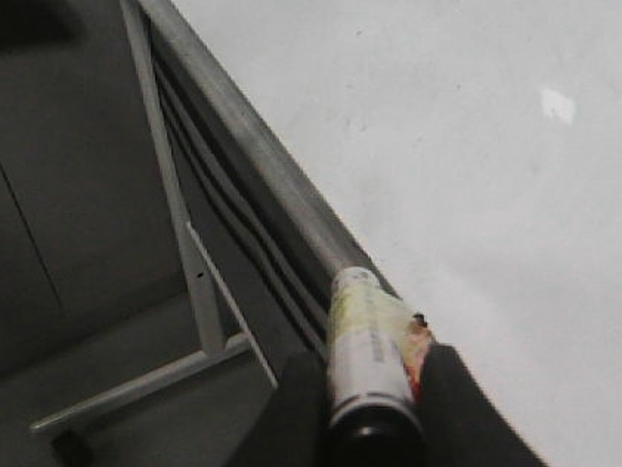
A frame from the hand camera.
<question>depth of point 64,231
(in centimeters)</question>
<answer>Maybe 118.6 cm.</answer>
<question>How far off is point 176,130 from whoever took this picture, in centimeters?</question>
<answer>75.1 cm or so.</answer>
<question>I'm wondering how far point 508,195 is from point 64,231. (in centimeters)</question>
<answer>I get 102.7 cm.</answer>
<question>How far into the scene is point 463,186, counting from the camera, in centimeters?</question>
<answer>Estimated at 28.6 cm.</answer>
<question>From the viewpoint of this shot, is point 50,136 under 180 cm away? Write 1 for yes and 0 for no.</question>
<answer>1</answer>
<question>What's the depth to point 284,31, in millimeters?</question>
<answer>Point 284,31 sits about 390 mm away.</answer>
